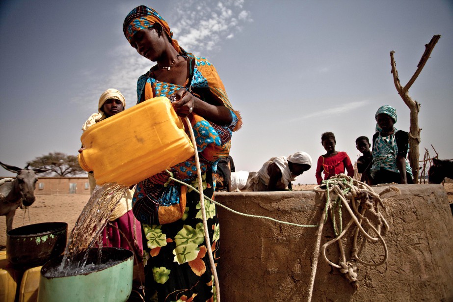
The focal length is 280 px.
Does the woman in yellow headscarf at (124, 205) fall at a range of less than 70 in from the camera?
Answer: no
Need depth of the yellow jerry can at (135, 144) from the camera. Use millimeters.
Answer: Somewhere near 964 mm.
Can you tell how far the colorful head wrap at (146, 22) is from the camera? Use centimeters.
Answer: The colorful head wrap at (146, 22) sits about 117.4 cm away.
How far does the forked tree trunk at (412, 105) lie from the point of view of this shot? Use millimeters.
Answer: Maybe 3483 mm.
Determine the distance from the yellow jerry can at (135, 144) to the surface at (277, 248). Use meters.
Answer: Close to 0.842 m.
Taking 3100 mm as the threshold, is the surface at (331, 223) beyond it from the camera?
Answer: no
